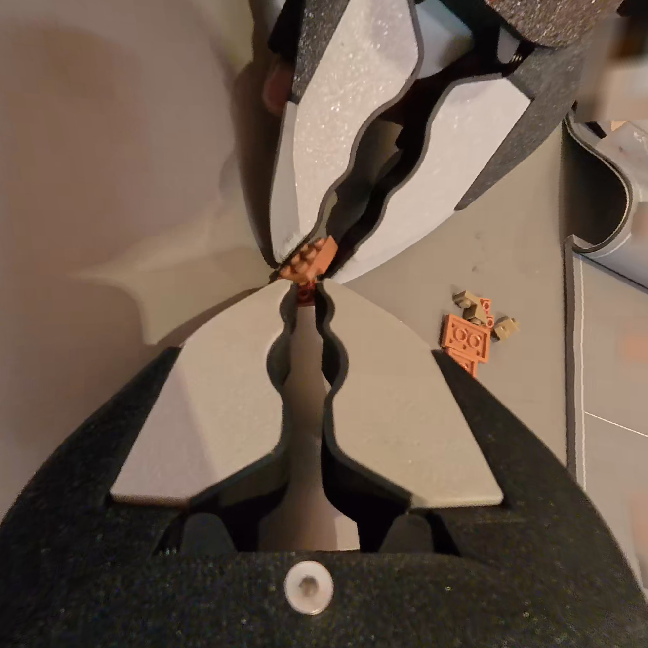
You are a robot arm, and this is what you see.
Please give distance of point [86, 329] from point [148, 354]. I need it in cm.
Answer:
2.1
Need to know the nearer one: point [148, 354] or point [120, 411].
Answer:
point [120, 411]
Depth reading at point [203, 305] in cm?
Answer:
14.5
What is the depth value of point [119, 473] in cm?
Answer:
6.6
How far off is point [86, 329] from whoever took this picture in cm?
Answer:
12.7
I want to know how far point [119, 473] is from point [120, 411]. I need it in cm.
Answer:
1.4
Camera distance of point [198, 444] in cm?
Answer:
7.2
